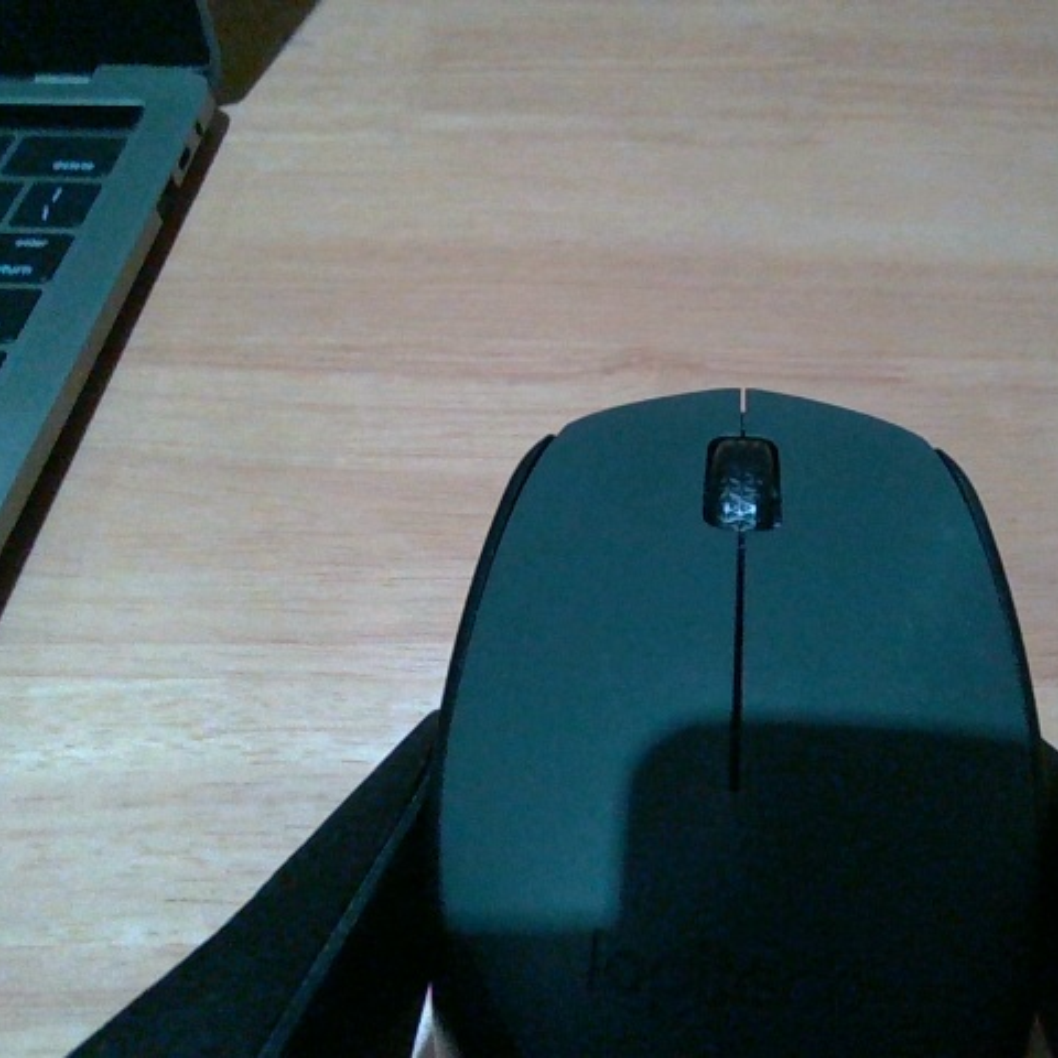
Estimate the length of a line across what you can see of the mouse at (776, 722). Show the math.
Physical size ~ 5.7 cm
Edge pixels: (441, 722), (1037, 722)
Apparent size = 1037 - 441 = 596 px
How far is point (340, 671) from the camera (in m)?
0.15
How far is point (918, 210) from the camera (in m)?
0.22
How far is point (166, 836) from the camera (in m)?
0.13
